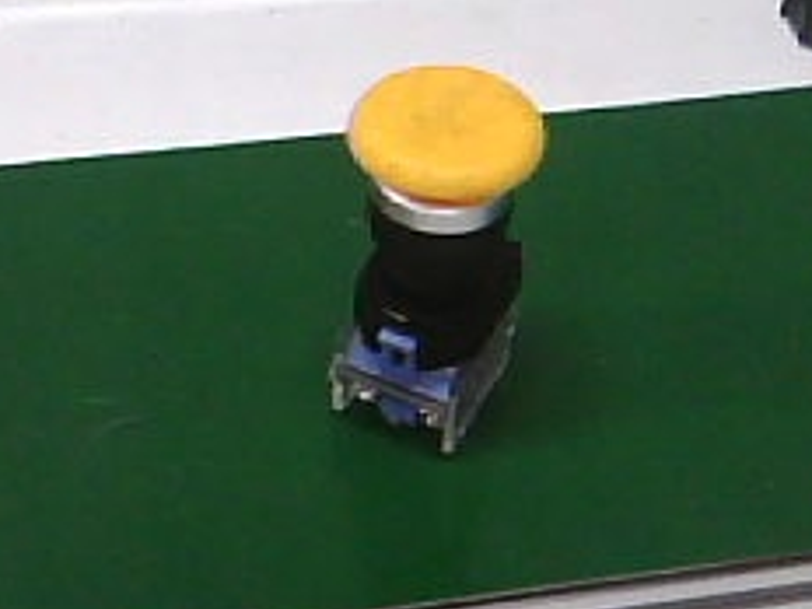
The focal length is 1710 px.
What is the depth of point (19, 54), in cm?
56.7
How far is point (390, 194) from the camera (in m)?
0.32
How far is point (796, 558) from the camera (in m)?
0.35
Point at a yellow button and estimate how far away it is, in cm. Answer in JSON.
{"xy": [442, 134], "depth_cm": 31.1}
